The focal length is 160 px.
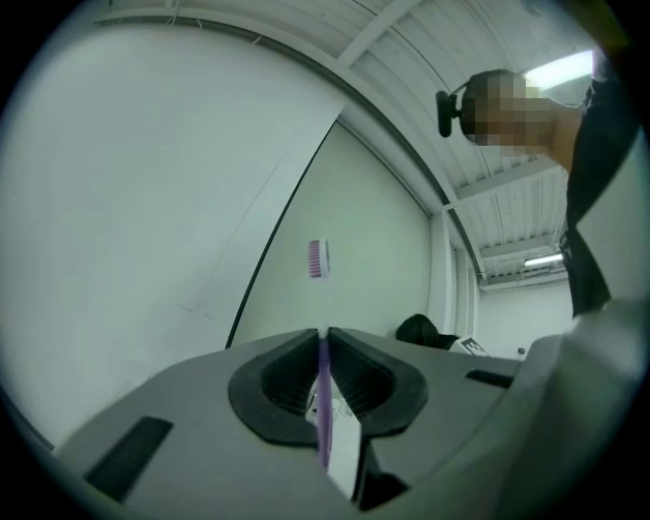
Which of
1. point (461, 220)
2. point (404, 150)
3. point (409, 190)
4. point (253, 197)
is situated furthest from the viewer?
point (461, 220)

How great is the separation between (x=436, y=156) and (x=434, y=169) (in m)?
0.202

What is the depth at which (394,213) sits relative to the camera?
1.201 metres

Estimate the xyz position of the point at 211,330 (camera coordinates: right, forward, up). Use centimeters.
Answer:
(-27.4, 31.1, -17.4)

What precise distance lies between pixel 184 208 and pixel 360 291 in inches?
32.88

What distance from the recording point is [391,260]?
106.4 cm

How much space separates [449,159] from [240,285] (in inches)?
83.80

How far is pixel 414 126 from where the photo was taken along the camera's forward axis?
3.553ft

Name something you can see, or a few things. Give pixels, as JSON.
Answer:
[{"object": "purple toothbrush", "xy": [323, 394]}]

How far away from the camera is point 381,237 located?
1.032 meters

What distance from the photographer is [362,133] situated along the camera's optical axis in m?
1.096

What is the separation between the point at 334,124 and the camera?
39.24 inches

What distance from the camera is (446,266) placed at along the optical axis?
1341 millimetres

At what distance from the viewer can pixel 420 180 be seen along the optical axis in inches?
53.04

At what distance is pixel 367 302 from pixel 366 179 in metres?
0.871

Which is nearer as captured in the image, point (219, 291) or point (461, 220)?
point (219, 291)

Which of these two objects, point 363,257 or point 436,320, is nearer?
point 363,257

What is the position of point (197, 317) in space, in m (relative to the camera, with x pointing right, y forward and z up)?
(-0.304, 0.297, -0.142)
